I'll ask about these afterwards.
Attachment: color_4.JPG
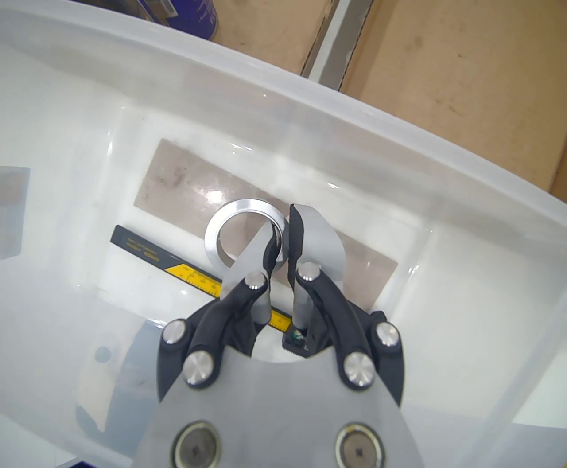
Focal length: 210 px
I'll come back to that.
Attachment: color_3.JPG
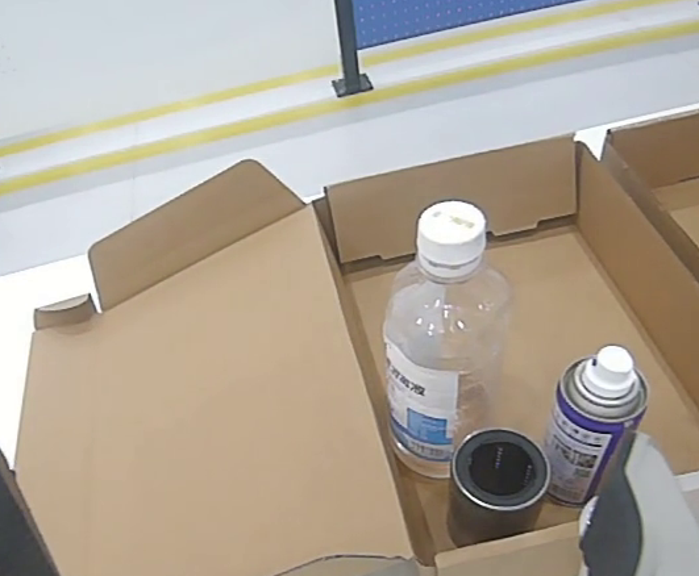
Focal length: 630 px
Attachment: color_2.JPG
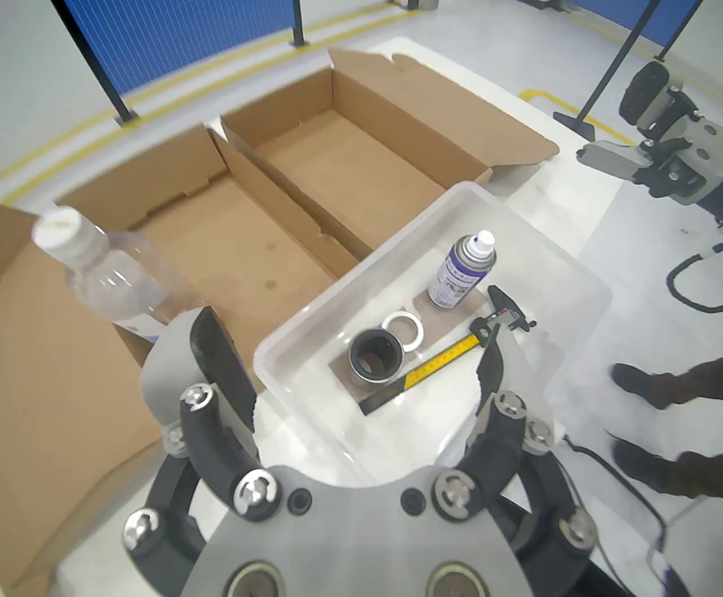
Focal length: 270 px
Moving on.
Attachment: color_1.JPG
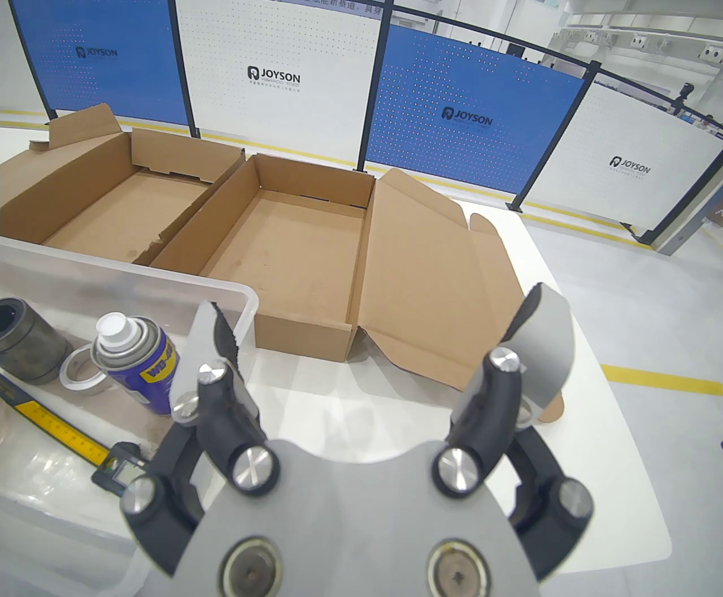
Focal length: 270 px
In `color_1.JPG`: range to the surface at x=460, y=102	195 centimeters
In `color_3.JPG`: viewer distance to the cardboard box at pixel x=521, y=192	54 centimeters
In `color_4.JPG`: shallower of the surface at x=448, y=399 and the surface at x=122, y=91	The surface at x=122, y=91
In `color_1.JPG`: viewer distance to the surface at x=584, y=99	180 centimeters
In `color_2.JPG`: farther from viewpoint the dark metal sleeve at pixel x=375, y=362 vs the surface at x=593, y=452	The surface at x=593, y=452
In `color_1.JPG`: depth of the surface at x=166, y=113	220 centimeters
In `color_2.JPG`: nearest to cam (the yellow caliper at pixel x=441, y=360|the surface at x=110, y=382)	The surface at x=110, y=382
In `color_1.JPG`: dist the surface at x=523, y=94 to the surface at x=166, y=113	286 centimeters
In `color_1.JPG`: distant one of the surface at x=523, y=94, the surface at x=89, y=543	The surface at x=523, y=94
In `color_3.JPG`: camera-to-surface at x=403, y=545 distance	30 centimeters
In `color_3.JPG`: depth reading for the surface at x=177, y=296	51 centimeters
